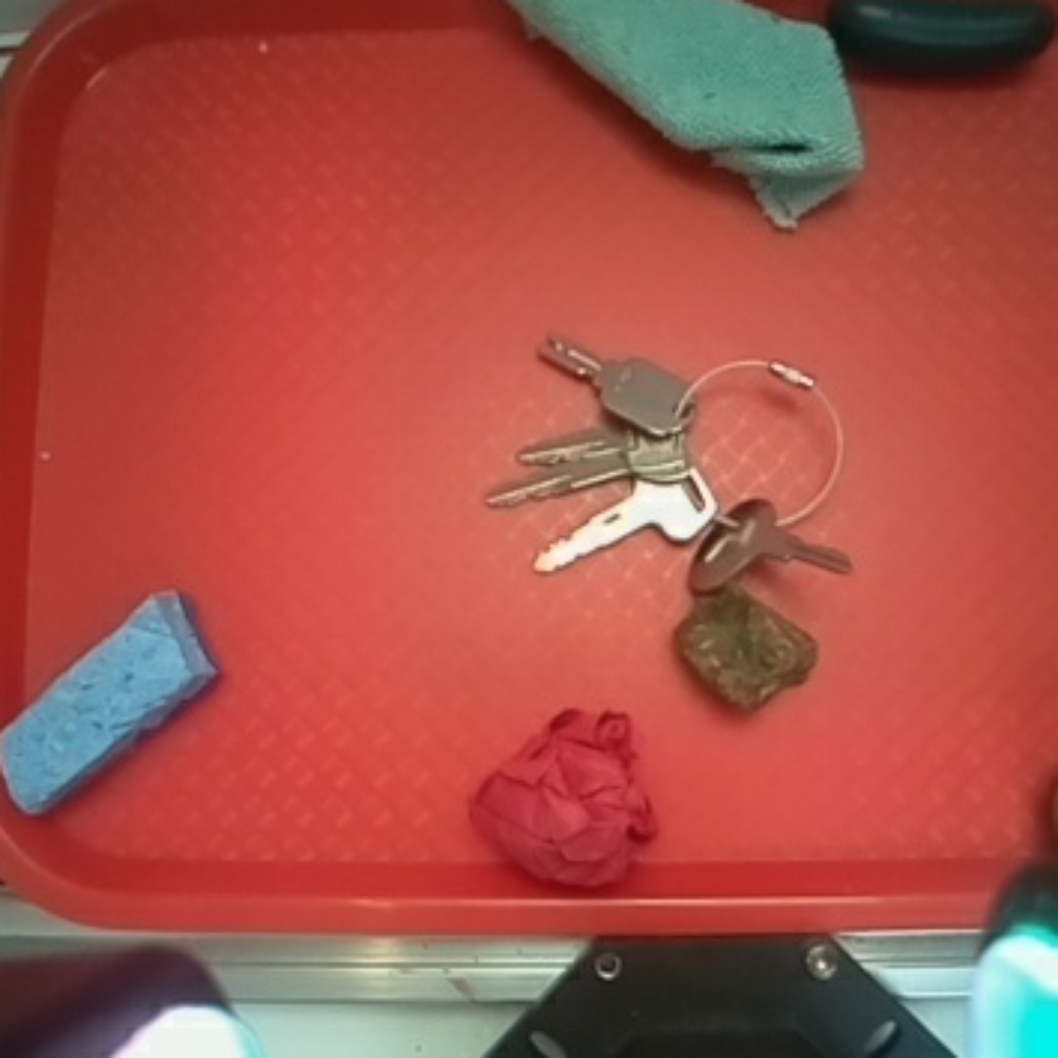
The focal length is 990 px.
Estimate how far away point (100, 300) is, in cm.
30.4
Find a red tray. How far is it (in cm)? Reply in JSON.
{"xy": [321, 261], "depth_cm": 30.5}
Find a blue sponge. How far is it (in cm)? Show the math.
Location: (106, 700)
Edges: (7, 791), (197, 626)
Apparent span = sqrt((197 - 7)**2 + (791 - 626)**2) = 252 px
True span ~ 6.9 cm
Depth = focal length * true span / apparent span = 990 * 6.9 / 252 = 27.1 cm
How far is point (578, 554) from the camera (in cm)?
29.7
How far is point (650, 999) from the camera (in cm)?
27.4
